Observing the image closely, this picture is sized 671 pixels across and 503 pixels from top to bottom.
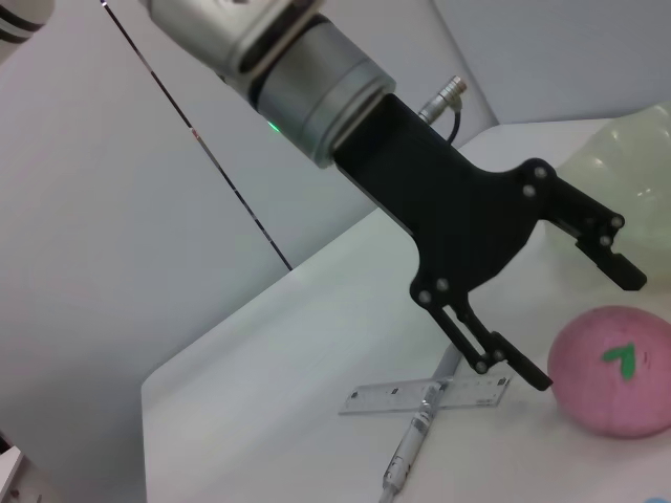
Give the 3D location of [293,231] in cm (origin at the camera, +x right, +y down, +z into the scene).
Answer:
(-6.8, -3.1, 87.3)

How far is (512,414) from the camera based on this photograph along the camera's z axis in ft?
1.256

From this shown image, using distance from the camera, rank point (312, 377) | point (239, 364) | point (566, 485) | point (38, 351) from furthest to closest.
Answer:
point (38, 351), point (239, 364), point (312, 377), point (566, 485)

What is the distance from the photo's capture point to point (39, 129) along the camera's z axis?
748mm

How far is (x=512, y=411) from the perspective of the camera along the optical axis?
0.385 m

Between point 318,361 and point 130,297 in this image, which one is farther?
point 130,297

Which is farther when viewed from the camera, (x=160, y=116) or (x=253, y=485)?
(x=160, y=116)

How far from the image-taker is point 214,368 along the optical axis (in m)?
0.711

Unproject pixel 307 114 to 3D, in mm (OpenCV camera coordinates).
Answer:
(-17, -67, 309)

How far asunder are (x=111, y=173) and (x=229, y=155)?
146mm

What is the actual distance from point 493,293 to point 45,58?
0.578 metres

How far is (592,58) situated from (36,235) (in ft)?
2.156

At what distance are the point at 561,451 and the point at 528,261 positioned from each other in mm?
216

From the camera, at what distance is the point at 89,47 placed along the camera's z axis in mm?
755

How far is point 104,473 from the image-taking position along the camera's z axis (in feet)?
2.723

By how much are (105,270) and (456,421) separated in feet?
1.776

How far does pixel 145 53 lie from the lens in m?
0.778

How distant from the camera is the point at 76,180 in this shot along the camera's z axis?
76.8cm

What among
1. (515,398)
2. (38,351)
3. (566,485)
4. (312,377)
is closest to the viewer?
(566,485)

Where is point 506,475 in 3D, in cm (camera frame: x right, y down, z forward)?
(8.8, 12.0, 34.5)

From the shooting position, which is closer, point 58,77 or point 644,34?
point 644,34

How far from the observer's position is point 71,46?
74.8 cm

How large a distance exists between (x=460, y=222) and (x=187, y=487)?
354 mm
